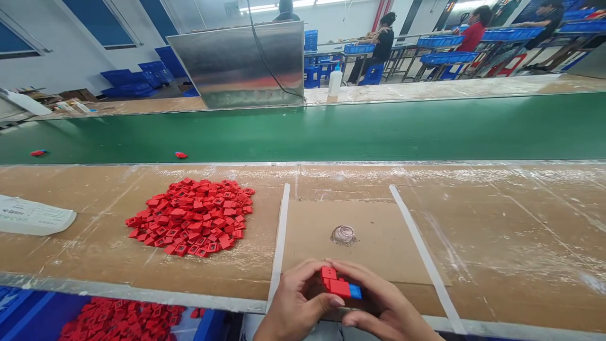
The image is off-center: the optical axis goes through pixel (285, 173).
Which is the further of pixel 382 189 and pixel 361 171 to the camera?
pixel 361 171

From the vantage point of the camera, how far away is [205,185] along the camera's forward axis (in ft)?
1.295

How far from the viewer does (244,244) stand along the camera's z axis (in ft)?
1.039

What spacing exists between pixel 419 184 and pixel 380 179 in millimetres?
95

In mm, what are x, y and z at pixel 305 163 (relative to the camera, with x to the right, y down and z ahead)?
(63, -42, 488)

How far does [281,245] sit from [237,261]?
0.305ft

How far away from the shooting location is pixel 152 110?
1052 millimetres

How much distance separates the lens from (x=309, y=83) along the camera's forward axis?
10.388 ft

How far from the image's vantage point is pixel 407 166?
0.450 m

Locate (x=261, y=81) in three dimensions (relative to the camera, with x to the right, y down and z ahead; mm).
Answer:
(-150, -734, 913)

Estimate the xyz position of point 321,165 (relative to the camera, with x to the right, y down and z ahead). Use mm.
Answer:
(111, -32, 475)

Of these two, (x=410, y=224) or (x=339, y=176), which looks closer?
(x=410, y=224)

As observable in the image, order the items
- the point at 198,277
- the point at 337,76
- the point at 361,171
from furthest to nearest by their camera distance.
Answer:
the point at 337,76 → the point at 361,171 → the point at 198,277

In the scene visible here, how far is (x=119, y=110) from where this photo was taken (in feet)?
3.590

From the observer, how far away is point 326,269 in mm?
225

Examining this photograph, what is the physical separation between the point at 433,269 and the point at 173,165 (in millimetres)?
781

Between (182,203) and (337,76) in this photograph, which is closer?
(182,203)

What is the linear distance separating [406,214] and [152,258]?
1.839 ft

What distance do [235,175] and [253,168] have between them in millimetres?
63

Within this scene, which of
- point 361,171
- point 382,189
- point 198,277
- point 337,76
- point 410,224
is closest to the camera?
point 198,277

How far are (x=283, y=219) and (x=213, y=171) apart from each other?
320 millimetres

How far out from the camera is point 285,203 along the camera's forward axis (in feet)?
1.248

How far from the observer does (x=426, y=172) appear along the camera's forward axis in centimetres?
42.9
